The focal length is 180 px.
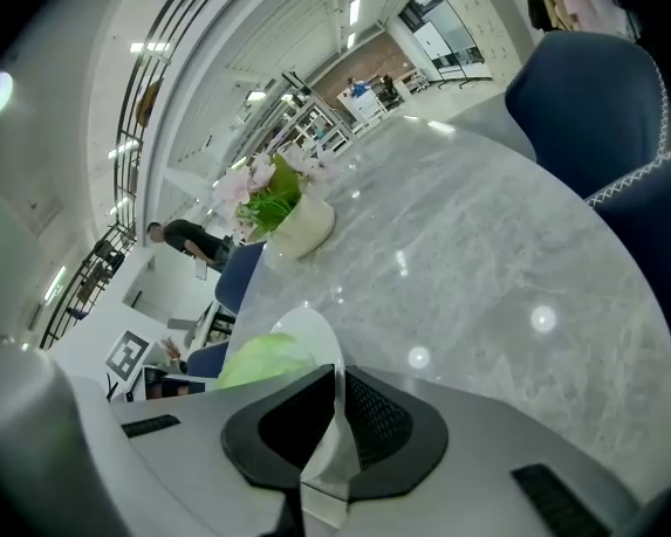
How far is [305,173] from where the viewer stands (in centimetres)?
28.7

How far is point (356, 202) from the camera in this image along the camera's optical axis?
1.037ft

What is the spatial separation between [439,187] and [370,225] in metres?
0.10

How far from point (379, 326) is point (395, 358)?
3.3 cm

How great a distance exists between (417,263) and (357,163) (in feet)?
1.32

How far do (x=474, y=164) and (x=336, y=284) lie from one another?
0.23 m

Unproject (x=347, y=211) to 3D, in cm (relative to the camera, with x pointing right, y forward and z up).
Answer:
(2.1, 32.6, 10.7)

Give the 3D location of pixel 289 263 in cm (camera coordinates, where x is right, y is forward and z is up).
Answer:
(-10.2, 39.0, 1.1)

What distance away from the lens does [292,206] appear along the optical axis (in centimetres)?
29.6

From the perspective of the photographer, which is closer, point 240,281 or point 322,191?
point 322,191

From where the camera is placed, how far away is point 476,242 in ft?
0.41

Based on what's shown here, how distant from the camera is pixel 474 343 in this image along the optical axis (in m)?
0.09

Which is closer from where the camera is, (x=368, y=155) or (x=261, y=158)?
(x=261, y=158)

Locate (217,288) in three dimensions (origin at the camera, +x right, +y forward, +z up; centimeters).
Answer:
(-46.0, 61.8, -7.1)

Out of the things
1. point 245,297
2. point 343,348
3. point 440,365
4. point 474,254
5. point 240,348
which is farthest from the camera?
point 245,297

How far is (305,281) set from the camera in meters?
0.30

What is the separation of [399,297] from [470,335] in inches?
2.68

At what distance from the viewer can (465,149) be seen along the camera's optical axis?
0.620 feet

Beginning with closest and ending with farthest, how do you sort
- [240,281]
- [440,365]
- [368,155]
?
[440,365], [368,155], [240,281]

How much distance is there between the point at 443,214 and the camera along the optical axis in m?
0.17

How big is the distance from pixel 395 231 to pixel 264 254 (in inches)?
21.50

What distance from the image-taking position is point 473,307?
0.343 ft

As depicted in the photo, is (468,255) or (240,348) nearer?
(468,255)
